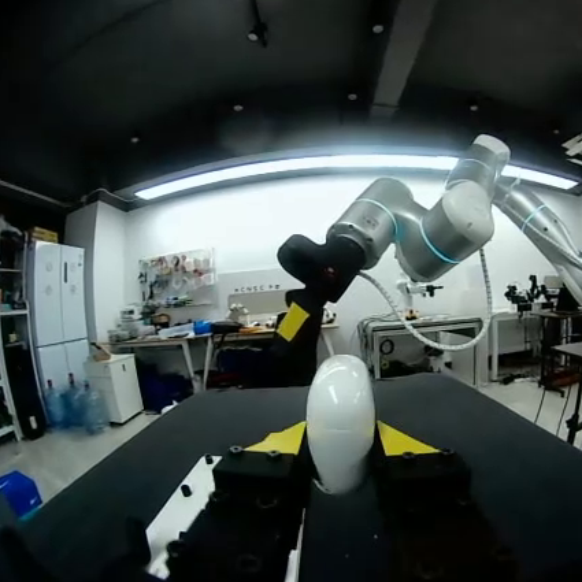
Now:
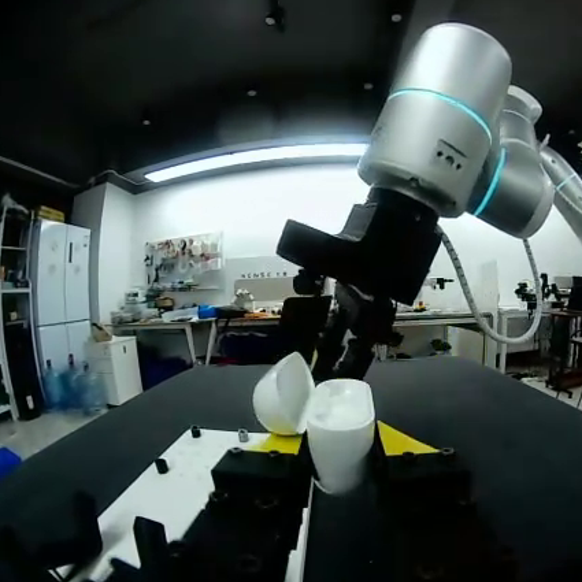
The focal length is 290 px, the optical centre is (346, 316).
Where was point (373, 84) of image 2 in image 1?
[357, 95]
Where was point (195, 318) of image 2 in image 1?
[191, 334]
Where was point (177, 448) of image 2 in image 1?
[196, 473]
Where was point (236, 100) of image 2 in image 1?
[223, 116]
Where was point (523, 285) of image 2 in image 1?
[513, 288]
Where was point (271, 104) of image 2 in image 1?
[259, 119]
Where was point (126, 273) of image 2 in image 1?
[121, 290]
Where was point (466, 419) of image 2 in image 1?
[438, 439]
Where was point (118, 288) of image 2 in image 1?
[113, 306]
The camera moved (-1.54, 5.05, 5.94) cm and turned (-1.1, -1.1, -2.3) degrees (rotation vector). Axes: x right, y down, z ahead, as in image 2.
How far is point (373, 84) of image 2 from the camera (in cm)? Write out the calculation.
Same point in image 1: (357, 95)
Lens distortion: too large to triangulate
Depth by eye ≈ 236.3 cm
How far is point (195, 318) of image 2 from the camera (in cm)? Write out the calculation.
Same point in image 1: (191, 334)
Lens distortion: too large to triangulate
Depth by eye ≈ 255.8 cm
